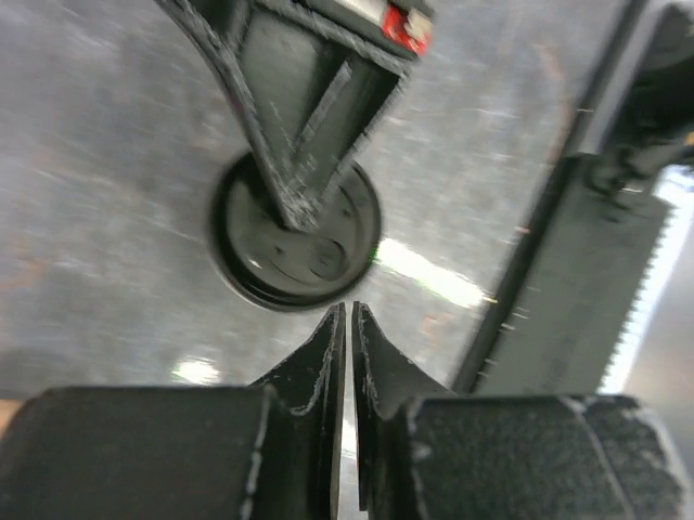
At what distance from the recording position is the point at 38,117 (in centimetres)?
26.5

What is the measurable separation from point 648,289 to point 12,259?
0.504m

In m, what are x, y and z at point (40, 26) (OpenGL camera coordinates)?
(-0.197, 0.148, -0.266)

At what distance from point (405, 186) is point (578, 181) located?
16.4 centimetres

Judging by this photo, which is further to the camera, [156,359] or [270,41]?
[156,359]

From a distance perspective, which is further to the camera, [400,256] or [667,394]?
[667,394]

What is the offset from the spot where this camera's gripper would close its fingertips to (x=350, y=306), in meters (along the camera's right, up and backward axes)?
(0.000, -0.014, -0.165)

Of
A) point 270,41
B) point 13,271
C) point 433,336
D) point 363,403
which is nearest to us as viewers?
point 363,403

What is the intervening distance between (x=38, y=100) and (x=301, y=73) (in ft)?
0.725

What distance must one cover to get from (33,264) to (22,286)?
0.048 ft

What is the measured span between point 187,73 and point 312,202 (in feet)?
0.590

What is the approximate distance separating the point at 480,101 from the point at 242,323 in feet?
0.848

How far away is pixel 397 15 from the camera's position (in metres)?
0.140

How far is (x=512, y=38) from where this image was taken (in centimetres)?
35.7

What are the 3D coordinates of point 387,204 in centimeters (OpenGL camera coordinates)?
(2.6, 4.4, -32.6)

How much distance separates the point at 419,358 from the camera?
33.3cm

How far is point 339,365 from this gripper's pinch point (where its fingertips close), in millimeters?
59

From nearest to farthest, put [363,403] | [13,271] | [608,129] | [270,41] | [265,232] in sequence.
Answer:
[363,403] < [270,41] < [265,232] < [13,271] < [608,129]

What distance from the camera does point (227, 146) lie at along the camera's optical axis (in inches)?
11.63

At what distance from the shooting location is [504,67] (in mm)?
355

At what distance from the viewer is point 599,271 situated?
375mm

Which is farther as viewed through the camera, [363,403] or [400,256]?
[400,256]

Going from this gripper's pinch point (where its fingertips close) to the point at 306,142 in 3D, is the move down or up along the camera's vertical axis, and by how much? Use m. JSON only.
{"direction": "up", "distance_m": 0.064}

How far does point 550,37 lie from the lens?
36.8 cm

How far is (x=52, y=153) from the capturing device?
267mm

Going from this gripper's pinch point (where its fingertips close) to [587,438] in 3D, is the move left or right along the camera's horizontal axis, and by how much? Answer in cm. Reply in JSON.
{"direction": "right", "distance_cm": 1.9}

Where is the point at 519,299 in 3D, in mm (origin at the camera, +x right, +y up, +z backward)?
(140, -32, -357)
